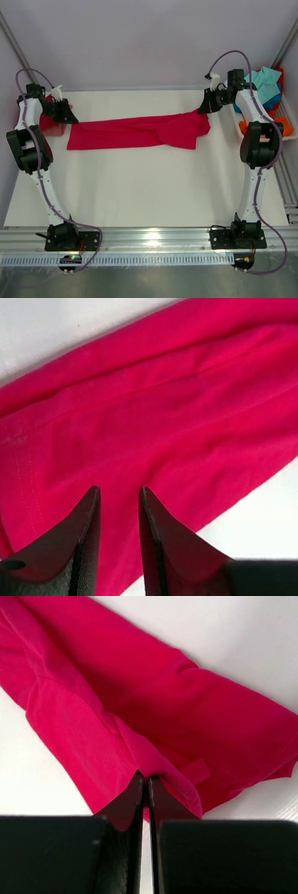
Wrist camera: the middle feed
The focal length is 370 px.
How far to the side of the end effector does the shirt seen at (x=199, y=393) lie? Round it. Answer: right 6 centimetres
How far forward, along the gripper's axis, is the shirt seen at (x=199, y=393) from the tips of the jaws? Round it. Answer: 11 centimetres
